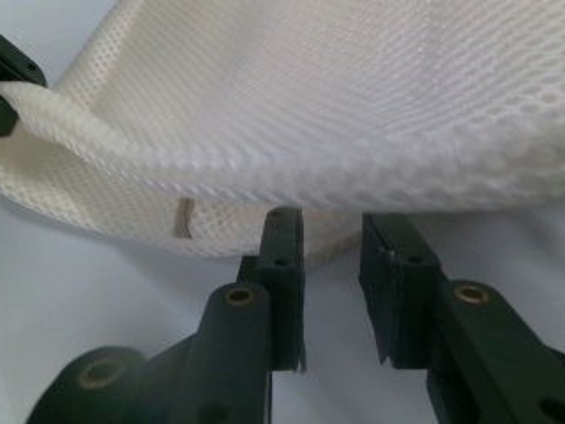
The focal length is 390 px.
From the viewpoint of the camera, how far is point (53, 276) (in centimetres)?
17.4

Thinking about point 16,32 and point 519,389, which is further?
point 16,32

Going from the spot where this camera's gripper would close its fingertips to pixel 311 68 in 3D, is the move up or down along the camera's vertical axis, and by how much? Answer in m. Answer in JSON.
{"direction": "up", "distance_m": 0.059}

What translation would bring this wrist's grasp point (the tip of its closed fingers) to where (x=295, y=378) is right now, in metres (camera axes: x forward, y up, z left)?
(0.024, -0.053, 0.009)

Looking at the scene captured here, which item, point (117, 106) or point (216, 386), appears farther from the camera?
point (117, 106)

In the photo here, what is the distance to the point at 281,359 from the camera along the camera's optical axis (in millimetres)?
79

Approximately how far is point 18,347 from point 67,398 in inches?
5.21

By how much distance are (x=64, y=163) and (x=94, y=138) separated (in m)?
0.060

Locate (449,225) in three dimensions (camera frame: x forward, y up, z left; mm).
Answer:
(159, -6, -70)

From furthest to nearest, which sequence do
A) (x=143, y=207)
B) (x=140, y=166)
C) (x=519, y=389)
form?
(x=143, y=207) → (x=140, y=166) → (x=519, y=389)

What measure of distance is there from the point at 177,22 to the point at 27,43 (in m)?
0.169

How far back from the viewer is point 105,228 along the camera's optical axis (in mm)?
174

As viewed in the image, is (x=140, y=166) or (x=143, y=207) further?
(x=143, y=207)

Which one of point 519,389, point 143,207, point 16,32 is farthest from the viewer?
point 16,32

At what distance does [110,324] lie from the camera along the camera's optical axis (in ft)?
0.516

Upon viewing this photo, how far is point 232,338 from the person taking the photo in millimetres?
61

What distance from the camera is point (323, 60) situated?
5.45 inches

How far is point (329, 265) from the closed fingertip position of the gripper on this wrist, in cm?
4.6

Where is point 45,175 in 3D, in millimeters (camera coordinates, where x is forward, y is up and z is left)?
(183, 17, 111)

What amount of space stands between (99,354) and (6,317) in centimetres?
13.9

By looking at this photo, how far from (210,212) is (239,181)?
2.74 inches

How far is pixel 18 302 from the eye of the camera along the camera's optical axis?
0.170 meters

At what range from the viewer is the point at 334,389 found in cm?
13.2

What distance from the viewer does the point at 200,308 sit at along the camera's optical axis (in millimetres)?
154

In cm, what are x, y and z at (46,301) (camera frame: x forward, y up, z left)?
(16.8, -3.8, 10.1)

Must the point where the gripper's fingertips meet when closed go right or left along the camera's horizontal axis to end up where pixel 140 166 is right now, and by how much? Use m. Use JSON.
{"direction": "left", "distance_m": 0.057}
